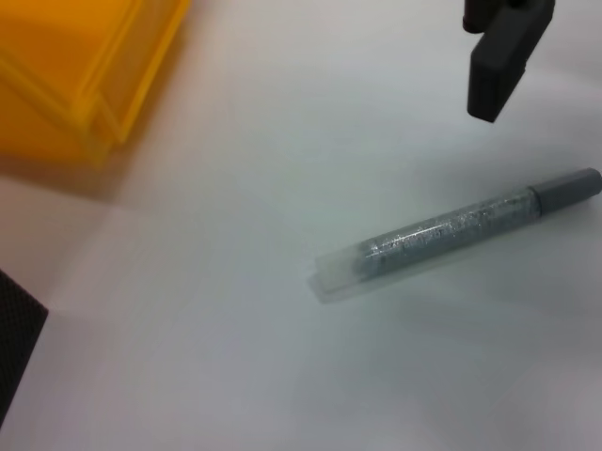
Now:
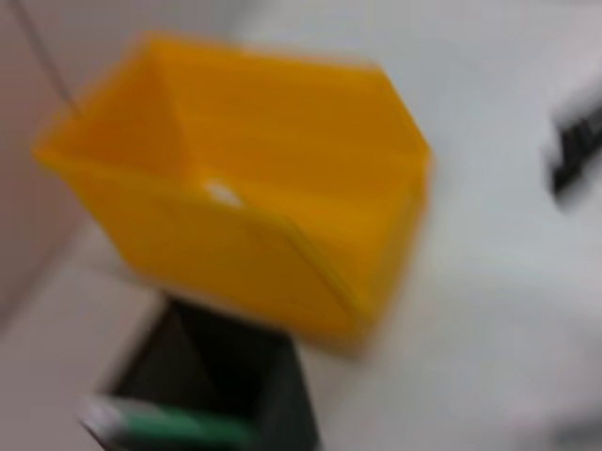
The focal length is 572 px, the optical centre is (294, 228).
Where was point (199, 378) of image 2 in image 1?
out of view
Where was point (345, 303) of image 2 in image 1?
[65, 129]
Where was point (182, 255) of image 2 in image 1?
out of view
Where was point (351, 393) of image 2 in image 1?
[106, 257]
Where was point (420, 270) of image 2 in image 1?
[209, 76]
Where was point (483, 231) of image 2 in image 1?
[295, 17]
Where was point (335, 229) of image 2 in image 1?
[82, 20]
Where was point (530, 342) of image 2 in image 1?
[348, 165]
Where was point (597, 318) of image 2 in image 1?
[431, 127]
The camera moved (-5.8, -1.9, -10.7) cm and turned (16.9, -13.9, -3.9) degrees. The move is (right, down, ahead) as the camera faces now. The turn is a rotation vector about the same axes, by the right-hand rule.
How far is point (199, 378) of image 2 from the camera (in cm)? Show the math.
Match in image 1: out of view, so can't triangulate
Estimated depth ≈ 33.0 cm
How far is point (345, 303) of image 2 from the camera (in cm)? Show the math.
Match in image 1: (65, 129)
Lens distortion: small
Corrected for the turn = (65, 129) rotated by (-16.9, 13.9, 3.9) degrees = (218, 291)
Disparity in x = 218 − 345 = -127 px
Pixels from centre = 218 − 294 = -76 px
Depth = (focal length × move right − pixels from centre × move ahead) ÷ disparity = (572 × (-5.8) − (-76) × (-10.7)) ÷ (-127) = (-3317.6 − 813.2) ÷ (-127) = -4130.8 ÷ (-127) = 32.5 cm
